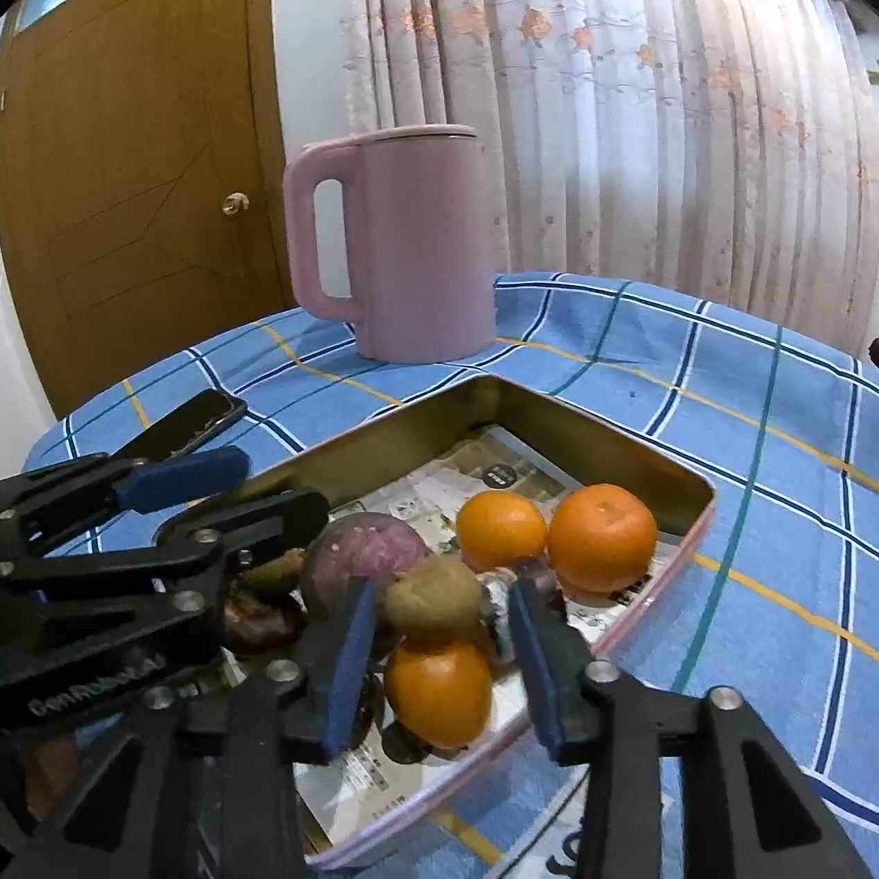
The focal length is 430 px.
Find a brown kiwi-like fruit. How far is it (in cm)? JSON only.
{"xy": [433, 598], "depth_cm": 11.6}
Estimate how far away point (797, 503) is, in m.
0.193
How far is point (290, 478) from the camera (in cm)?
19.0
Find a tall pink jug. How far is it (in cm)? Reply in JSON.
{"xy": [405, 243], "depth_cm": 31.3}
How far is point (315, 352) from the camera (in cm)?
40.5
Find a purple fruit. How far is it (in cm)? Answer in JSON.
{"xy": [357, 556], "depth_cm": 13.8}
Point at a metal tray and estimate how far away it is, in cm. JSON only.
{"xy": [600, 431], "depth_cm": 19.4}
